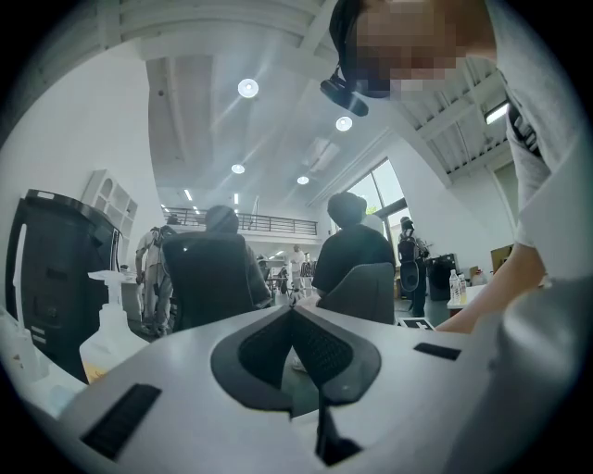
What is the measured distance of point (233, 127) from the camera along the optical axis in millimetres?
3891

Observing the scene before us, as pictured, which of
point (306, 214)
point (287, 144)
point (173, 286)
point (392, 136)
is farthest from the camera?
point (306, 214)

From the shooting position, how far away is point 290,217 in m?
6.99

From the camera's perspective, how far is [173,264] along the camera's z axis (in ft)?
1.74

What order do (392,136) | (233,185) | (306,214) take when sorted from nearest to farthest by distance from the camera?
(392,136), (233,185), (306,214)

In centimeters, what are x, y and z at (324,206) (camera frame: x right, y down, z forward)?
(155.9, -158.8, 704.6)

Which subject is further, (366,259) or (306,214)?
(306,214)

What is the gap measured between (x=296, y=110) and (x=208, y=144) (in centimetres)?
352.4

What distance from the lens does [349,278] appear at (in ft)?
1.98

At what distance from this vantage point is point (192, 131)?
3.68 metres

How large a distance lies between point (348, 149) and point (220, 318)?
6.04m

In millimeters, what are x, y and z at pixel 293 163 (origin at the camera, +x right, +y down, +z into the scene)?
(-63, -3133, 5466)

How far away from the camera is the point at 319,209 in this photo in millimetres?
7364

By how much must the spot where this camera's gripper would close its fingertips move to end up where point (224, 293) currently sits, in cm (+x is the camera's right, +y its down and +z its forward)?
(-32.8, 20.2, 46.2)

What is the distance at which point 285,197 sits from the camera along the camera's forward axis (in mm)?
7267

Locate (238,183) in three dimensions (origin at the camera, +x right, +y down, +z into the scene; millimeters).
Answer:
(-2677, -2565, 6135)

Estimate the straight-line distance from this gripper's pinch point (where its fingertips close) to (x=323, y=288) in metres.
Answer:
0.67

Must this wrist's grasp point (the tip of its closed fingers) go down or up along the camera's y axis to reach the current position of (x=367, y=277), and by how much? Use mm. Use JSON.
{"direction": "down", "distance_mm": 136}

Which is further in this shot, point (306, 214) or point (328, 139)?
point (306, 214)

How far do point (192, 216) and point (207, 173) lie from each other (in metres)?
2.04

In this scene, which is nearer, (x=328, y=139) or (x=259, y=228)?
(x=328, y=139)

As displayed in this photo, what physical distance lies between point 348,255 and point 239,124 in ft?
18.16

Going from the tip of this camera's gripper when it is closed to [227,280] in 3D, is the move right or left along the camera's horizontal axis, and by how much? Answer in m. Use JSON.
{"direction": "left", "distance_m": 0.301}

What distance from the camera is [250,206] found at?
745.4 cm

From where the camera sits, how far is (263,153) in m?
4.98

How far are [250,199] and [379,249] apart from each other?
7.25 meters

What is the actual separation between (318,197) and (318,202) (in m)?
0.34
